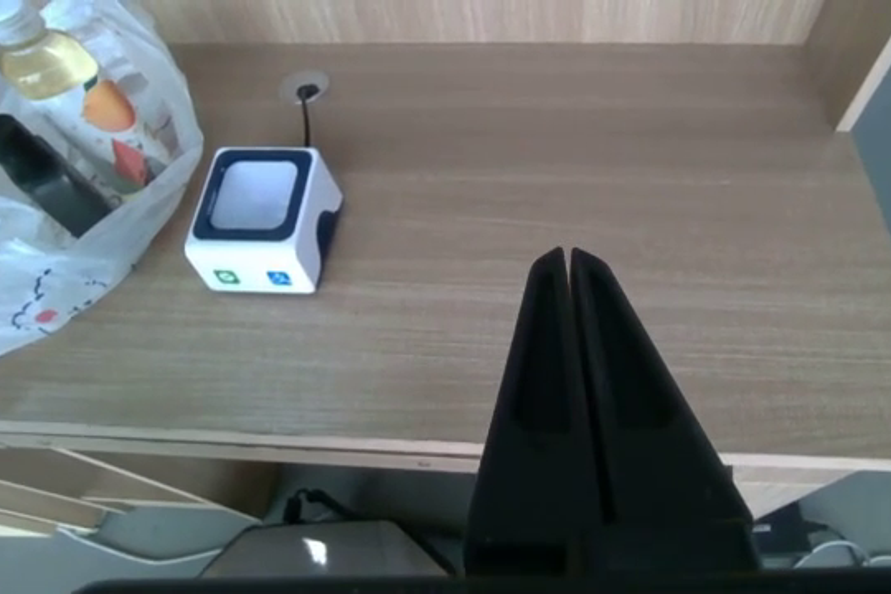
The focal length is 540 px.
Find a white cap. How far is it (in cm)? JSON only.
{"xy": [18, 25], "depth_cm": 39.5}
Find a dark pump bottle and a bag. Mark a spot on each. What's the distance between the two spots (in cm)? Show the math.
Dark pump bottle: pixel (42, 172), depth ≈ 41.1 cm
Bag: pixel (55, 273), depth ≈ 41.2 cm
Gap in the image plane ≈ 7.8 cm
Depth gap = 41.2 - 41.1 = 0.1 cm
Total distance = √(gap in the image plane² + depth gap²) = √(7.8² + 0.1²) = 7.8 cm
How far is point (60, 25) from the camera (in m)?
0.504
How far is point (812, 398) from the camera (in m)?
0.415
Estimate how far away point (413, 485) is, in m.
1.070
